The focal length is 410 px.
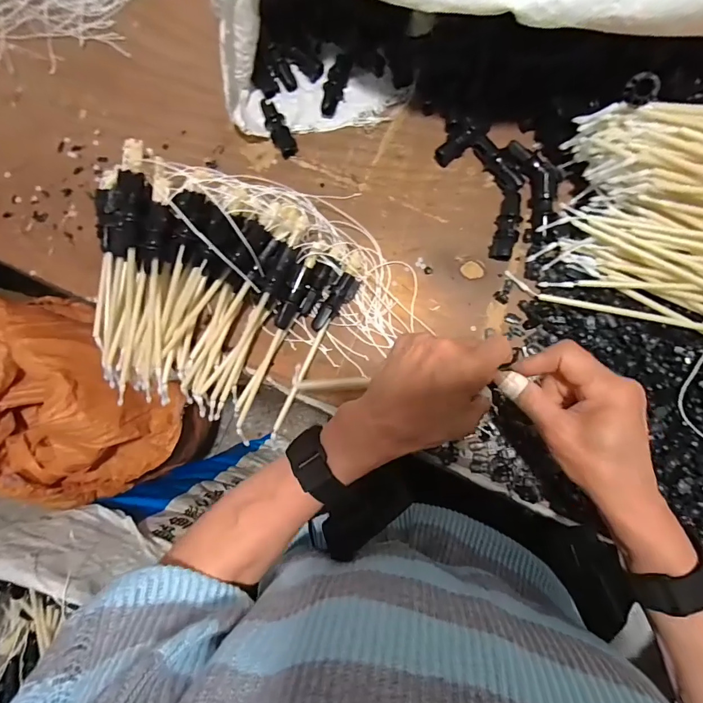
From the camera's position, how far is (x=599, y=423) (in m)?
0.262

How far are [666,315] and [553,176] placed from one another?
169 mm

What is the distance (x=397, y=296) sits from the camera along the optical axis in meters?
0.435

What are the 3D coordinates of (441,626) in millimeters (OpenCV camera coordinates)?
(47, 144, 216)

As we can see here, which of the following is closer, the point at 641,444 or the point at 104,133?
the point at 641,444

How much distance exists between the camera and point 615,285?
1.294 ft

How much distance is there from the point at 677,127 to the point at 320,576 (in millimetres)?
445

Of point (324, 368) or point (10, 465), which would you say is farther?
point (10, 465)

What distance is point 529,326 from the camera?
410 mm

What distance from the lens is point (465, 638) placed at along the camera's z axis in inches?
8.29

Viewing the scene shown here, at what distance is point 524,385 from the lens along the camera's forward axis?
0.294 metres

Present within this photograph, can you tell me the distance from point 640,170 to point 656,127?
0.036 m

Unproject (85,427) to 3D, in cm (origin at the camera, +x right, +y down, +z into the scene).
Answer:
(-40.1, 11.4, 62.2)

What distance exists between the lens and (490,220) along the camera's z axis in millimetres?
433

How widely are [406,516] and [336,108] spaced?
1.450ft

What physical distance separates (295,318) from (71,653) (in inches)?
11.89

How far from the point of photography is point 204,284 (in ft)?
1.399

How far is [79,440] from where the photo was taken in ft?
2.071

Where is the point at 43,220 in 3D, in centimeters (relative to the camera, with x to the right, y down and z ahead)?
(-37.0, -15.7, 49.5)

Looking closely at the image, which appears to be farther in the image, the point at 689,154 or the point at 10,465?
the point at 10,465

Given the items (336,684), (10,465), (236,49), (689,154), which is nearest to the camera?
(336,684)

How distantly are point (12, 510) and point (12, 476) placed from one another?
2.592 feet

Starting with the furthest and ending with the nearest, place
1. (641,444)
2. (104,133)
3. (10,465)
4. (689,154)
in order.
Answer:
(10,465)
(104,133)
(689,154)
(641,444)
